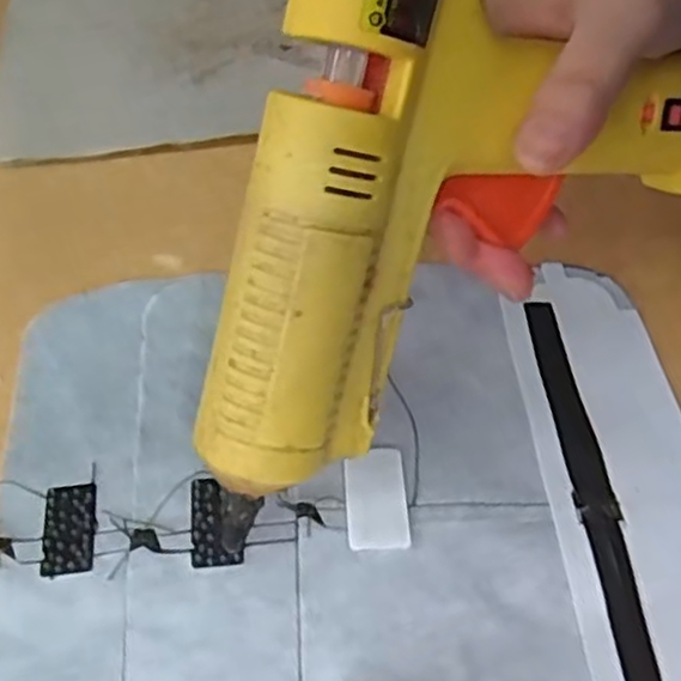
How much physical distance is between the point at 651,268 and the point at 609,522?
0.115 meters

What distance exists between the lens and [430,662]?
24.2 cm

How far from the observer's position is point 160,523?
26.3cm

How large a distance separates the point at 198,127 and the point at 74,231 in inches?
3.07

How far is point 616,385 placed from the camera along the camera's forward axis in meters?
0.297

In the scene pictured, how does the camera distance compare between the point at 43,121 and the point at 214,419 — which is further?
the point at 43,121

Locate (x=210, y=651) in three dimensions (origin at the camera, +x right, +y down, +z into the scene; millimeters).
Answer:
(-39, 88, 245)

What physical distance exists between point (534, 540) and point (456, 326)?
3.26 inches

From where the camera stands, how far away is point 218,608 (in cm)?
25.1

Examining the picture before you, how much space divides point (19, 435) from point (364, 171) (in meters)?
0.162

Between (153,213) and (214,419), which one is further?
(153,213)

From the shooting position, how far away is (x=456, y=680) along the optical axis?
0.240 metres

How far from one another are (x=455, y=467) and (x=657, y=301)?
0.113 m

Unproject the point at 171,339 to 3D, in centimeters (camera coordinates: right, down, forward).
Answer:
(-6.5, -0.1, 30.5)

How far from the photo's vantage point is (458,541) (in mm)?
262

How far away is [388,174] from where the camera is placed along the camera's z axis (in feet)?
0.694

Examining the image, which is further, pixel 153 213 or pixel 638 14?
pixel 153 213

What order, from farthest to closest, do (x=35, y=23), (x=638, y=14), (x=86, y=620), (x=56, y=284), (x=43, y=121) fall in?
(x=35, y=23)
(x=43, y=121)
(x=56, y=284)
(x=86, y=620)
(x=638, y=14)

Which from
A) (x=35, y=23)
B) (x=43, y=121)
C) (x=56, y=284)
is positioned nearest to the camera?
(x=56, y=284)

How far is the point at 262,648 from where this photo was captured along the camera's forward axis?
0.246m

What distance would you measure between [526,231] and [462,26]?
78mm

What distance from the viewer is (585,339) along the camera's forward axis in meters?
0.310

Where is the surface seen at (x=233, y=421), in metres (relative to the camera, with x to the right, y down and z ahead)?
(-0.030, 0.021, 0.223)
